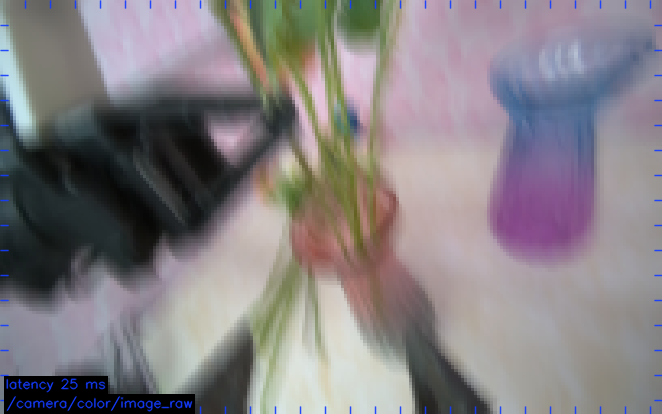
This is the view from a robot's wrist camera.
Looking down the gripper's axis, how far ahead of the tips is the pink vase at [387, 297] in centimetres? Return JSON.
{"result_cm": 10.3}
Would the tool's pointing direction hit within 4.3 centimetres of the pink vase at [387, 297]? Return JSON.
{"result": false}
